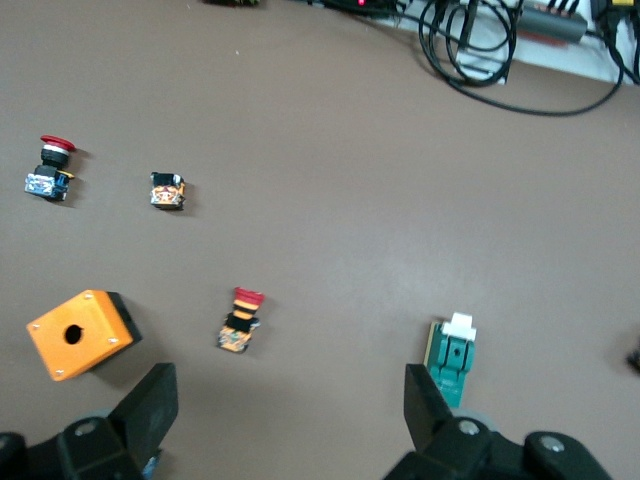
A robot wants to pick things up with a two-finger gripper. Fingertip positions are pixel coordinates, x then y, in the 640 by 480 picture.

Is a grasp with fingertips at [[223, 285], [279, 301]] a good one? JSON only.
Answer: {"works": true}

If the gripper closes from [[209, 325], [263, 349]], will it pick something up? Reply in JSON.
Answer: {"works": true}

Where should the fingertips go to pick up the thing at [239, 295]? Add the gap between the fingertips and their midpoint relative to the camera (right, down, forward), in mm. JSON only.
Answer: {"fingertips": [[222, 312], [267, 327]], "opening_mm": 60, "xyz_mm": [-97, 95, 484]}

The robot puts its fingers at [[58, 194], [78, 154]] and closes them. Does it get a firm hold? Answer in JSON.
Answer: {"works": false, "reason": "too_narrow"}

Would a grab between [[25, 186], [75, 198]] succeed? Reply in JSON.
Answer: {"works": true}

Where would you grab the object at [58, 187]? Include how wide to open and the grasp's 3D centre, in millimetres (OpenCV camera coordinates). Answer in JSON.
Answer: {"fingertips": [[54, 205], [82, 143]], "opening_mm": 90, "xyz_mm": [-337, -93, 509]}

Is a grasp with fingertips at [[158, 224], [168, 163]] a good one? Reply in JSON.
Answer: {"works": true}

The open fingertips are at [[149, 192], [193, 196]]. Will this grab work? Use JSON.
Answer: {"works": true}

